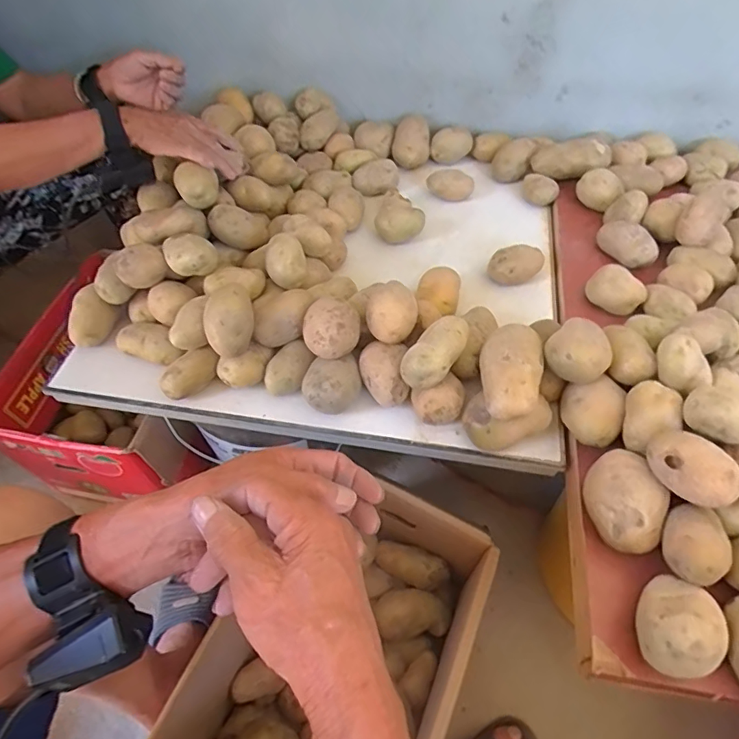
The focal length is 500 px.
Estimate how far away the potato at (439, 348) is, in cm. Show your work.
Endpoints: (465, 320), (407, 385)
Real size ≈ 9.1 cm
Size in the image = √((465 − 407)² + (385 − 320)²) = 87 px
Distance = focal length × real size ÷ size in the image = 500 × 9.1 ÷ 87 = 52.3 cm
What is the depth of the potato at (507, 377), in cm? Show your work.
Endpoints: (511, 323), (511, 419)
Real size ≈ 9.6 cm
Size in the image = 419 − 323 = 96 px
Distance = focal length × real size ÷ size in the image = 500 × 9.6 ÷ 96 = 50.0 cm
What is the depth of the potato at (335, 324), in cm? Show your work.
Endpoints: (330, 296), (330, 359)
Real size ≈ 6.8 cm
Size in the image = 359 − 296 = 63 px
Distance = focal length × real size ÷ size in the image = 500 × 6.8 ÷ 63 = 54.0 cm
